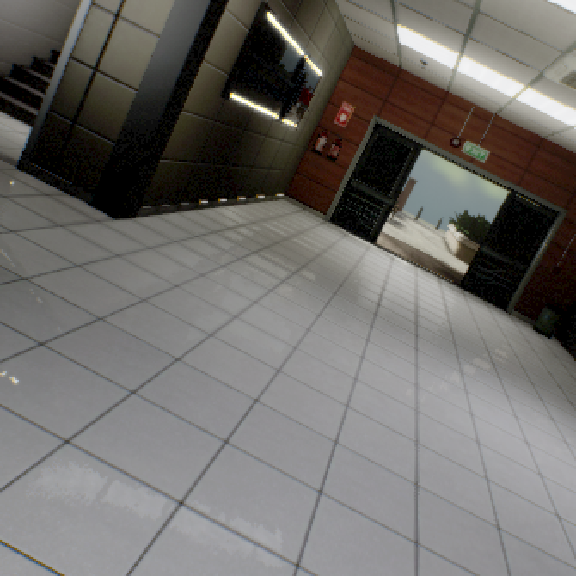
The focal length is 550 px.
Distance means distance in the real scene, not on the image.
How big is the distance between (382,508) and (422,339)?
334 cm

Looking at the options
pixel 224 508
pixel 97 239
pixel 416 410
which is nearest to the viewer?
pixel 224 508

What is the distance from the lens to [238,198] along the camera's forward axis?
825 centimetres

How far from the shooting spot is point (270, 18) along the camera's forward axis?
5.72 metres

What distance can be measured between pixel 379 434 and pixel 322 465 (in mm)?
688

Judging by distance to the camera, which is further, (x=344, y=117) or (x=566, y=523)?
(x=344, y=117)

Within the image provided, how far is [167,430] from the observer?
2.62 metres

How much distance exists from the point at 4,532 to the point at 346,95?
986 centimetres

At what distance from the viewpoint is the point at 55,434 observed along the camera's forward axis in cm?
232

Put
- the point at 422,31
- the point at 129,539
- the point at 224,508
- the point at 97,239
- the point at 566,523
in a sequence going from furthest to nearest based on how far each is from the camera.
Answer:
1. the point at 422,31
2. the point at 97,239
3. the point at 566,523
4. the point at 224,508
5. the point at 129,539

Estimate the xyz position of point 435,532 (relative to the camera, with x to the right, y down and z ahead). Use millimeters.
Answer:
(744, 1187, 2737)

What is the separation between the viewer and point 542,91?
6745mm

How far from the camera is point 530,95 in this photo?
23.7 ft

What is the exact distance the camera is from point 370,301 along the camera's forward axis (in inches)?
253

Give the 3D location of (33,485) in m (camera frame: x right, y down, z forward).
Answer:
(-0.84, 0.65, 2.05)

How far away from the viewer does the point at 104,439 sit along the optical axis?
7.87ft

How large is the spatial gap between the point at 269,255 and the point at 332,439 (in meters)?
3.46

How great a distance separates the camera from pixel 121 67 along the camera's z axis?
4.89 m

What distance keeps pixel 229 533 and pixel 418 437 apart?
1.80 m

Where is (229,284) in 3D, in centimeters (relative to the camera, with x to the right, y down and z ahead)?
(-46, -5, 482)

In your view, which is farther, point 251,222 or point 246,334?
point 251,222

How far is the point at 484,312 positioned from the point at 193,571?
27.0 ft

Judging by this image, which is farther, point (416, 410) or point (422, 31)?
point (422, 31)
